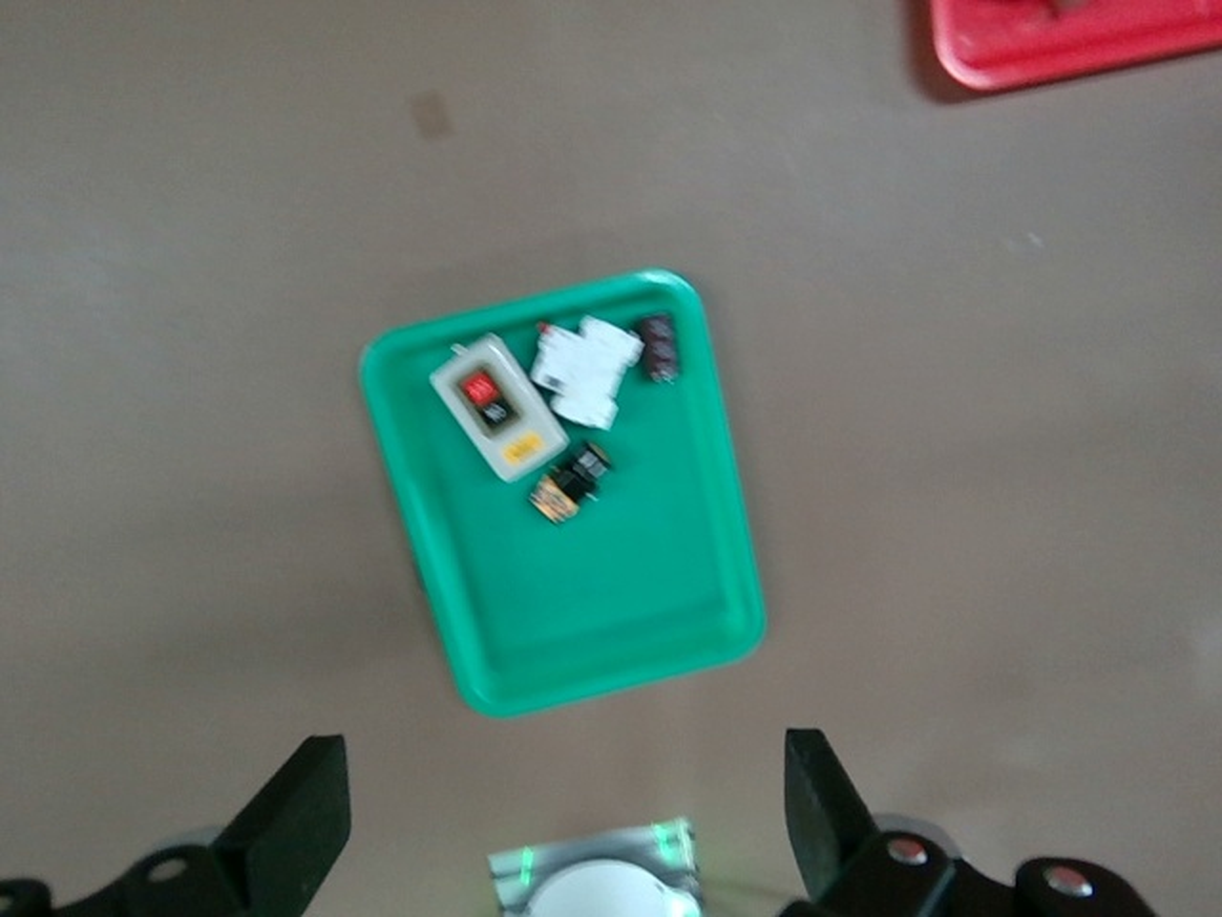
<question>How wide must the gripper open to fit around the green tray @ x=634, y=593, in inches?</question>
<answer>10.4in</answer>
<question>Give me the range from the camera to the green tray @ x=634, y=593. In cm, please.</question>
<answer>63.7cm</answer>
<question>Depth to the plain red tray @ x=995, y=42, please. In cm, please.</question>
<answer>55.8cm</answer>
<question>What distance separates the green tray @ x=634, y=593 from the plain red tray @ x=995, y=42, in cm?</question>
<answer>51.6cm</answer>
